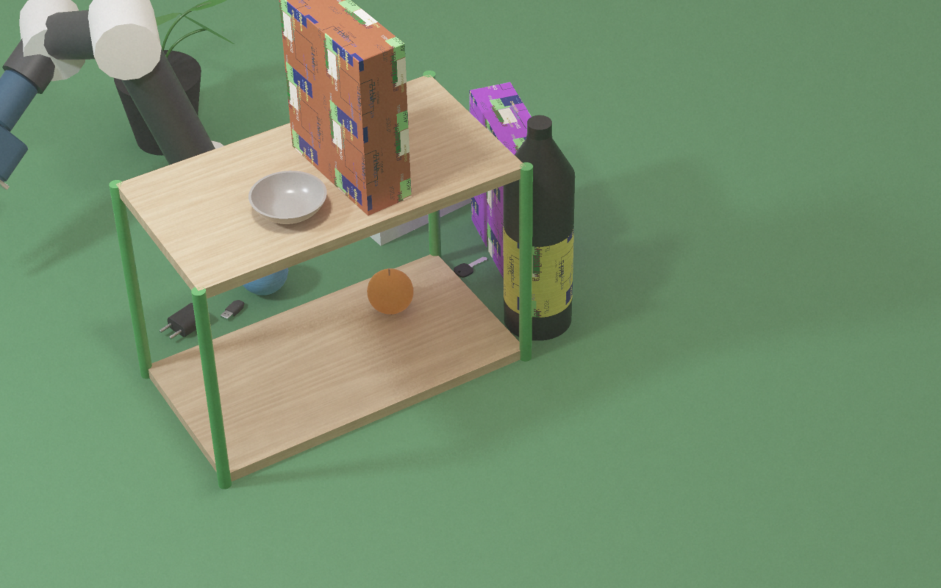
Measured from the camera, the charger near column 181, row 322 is 2.55 metres away.
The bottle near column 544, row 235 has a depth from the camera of 2.43 metres.
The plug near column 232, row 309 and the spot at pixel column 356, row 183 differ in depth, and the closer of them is the spot at pixel column 356, row 183.
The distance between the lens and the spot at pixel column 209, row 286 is 2.17 metres.
